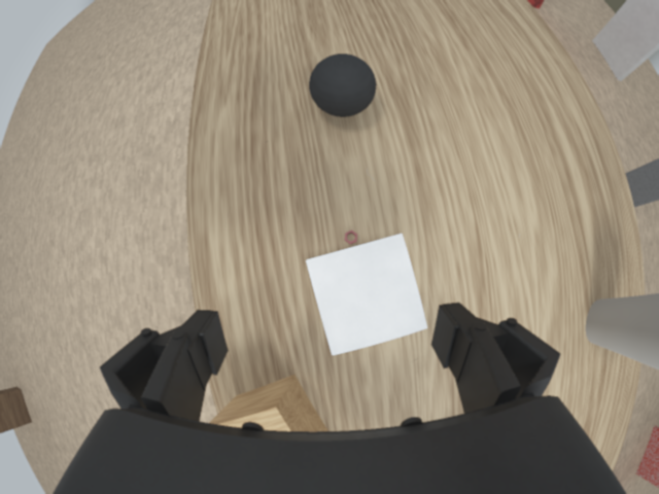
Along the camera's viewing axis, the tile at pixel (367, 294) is 0.202 meters out.
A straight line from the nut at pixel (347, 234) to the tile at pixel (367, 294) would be 0.049 meters long.
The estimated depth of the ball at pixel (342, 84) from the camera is 0.173 meters.
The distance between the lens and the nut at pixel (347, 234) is 0.206 meters.
